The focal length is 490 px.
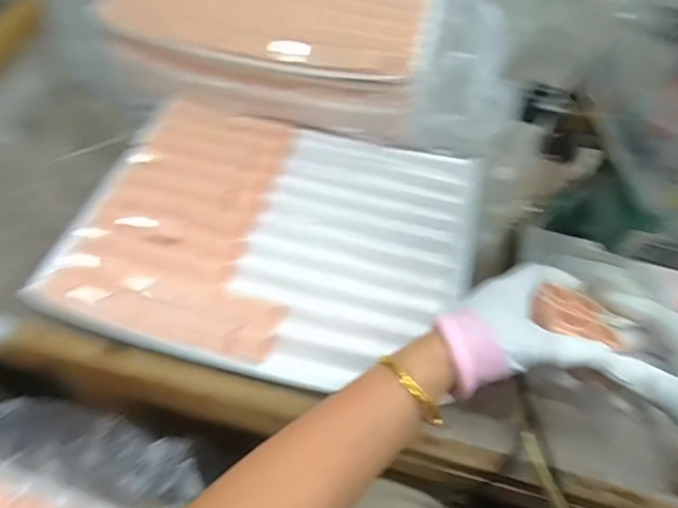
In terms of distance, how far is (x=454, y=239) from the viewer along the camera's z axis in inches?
20.53

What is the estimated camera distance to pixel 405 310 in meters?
0.477

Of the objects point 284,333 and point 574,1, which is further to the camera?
point 574,1

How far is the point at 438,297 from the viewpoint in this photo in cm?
48.2

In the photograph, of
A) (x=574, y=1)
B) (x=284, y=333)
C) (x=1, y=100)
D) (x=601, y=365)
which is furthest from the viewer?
(x=574, y=1)

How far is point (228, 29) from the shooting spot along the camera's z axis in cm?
61.6

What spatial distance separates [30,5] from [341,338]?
566 millimetres

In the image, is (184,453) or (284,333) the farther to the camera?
(184,453)

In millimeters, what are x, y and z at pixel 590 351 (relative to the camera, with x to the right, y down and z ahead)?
(172, 67, 340)

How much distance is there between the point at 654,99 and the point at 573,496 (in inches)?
12.06

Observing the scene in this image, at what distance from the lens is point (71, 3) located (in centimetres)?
61.5

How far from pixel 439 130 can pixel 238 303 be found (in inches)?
13.55

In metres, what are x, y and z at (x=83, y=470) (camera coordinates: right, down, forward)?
(-0.291, 0.247, 0.555)

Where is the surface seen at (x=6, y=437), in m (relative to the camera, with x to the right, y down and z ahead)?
(-0.387, 0.213, 0.566)

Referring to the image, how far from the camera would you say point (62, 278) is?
45.0 centimetres

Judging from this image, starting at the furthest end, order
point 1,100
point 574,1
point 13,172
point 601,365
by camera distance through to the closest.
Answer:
point 574,1 → point 1,100 → point 13,172 → point 601,365

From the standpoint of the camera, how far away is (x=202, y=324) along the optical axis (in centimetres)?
44.0

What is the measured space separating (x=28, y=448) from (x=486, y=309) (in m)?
0.536

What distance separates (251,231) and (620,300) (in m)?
0.334

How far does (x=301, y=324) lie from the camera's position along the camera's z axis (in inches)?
18.13

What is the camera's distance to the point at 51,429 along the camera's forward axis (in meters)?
0.575

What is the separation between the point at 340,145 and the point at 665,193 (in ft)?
1.157

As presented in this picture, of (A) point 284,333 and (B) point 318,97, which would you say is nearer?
(A) point 284,333
